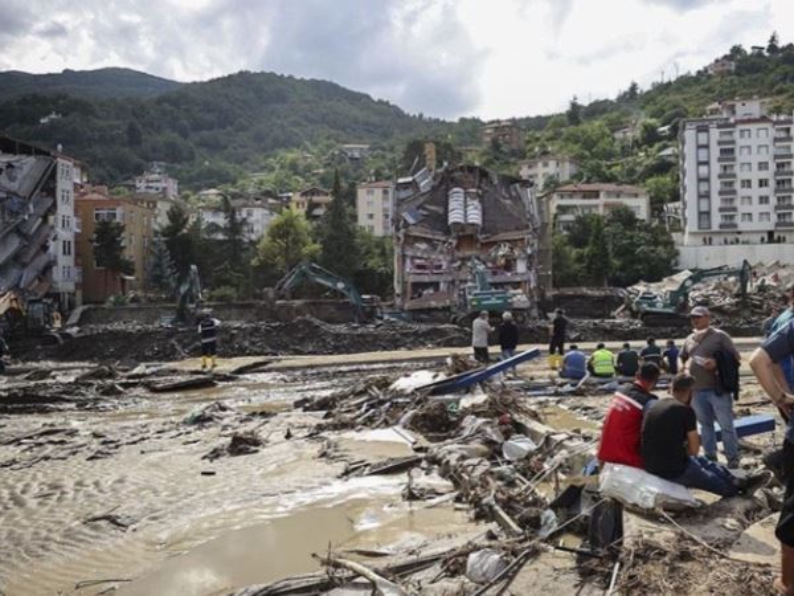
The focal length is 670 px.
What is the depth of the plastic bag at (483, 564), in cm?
504.3
